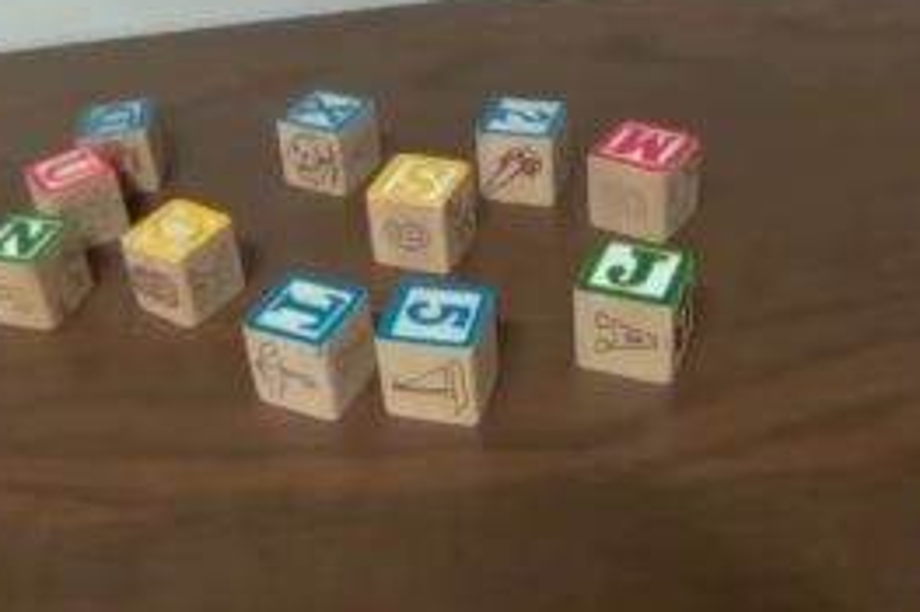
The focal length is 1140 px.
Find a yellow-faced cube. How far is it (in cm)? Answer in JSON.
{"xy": [183, 253], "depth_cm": 38.6}
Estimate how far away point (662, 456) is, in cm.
31.8
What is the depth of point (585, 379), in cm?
34.8
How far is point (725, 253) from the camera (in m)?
0.391
